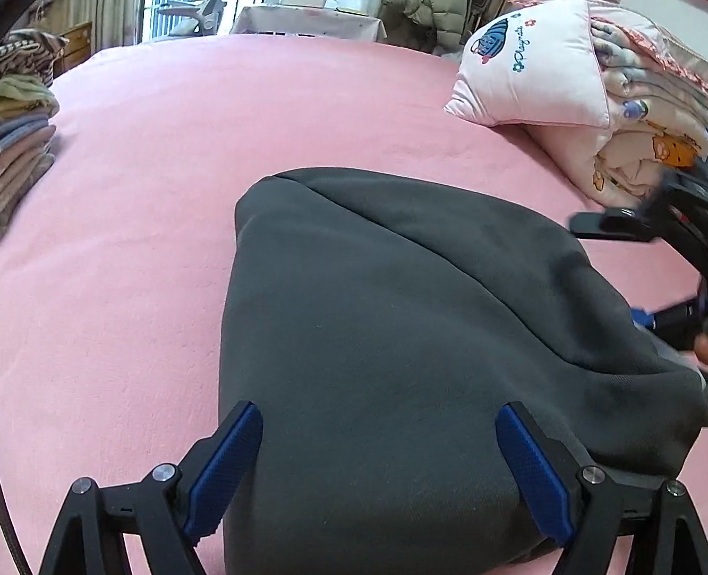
**Question:** Depth to point column 312, row 375, please. Give it in cm.
**Answer:** 12.5 centimetres.

**Question:** How far apart are point column 232, row 247 and point column 405, row 64 in real space, point to point, in cm?
**Answer:** 97.4 centimetres.

**Question:** Given 4 centimetres, is point column 510, row 526 nearer the camera than that?
**Answer:** No.

**Question:** From the camera, how far is point column 164, row 178, in cm?
**Answer:** 29.2 centimetres.

**Question:** Depth to point column 192, row 230, please. Give it in cm.
**Answer:** 24.7 centimetres.

**Question:** Which is the more faraway one, point column 232, row 247 or point column 489, row 110?
**Answer:** Point column 489, row 110.

**Question:** Estimate the camera's range to point column 405, row 64. Give it in cm.
**Answer:** 87.6 centimetres.

**Question:** What's the as-the-crow-flies distance from point column 312, row 375 to point column 192, row 230, in cm?
**Answer:** 18.9 centimetres.

